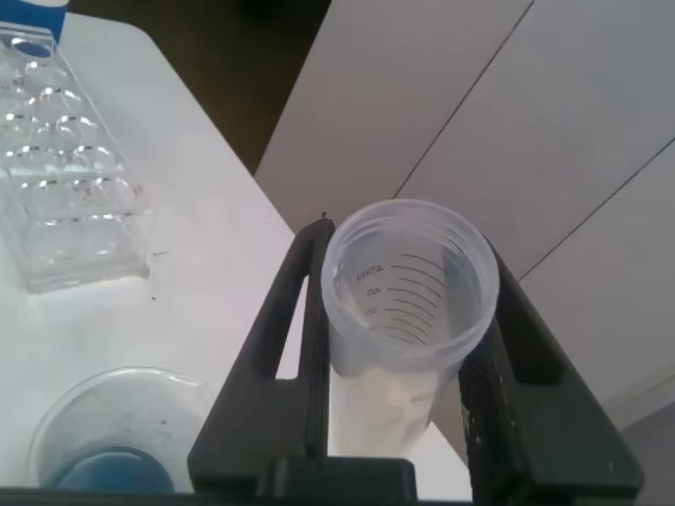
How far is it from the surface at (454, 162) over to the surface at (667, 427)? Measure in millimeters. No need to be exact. 723 mm.
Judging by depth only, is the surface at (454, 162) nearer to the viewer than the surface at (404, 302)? No.
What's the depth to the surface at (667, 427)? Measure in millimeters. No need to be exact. 854 mm.
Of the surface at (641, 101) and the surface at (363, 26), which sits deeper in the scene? The surface at (363, 26).
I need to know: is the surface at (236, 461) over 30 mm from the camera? Yes.
